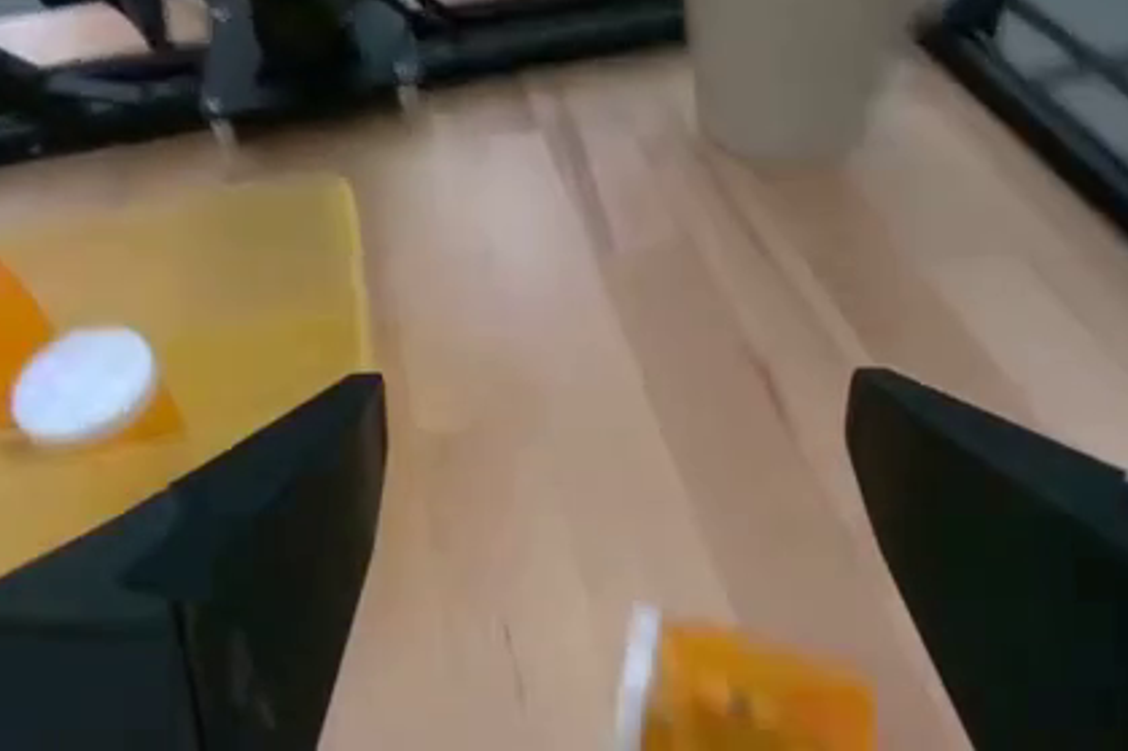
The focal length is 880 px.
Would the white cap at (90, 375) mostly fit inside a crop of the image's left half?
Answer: Yes.
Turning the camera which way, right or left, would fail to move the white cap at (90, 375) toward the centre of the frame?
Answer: Right.
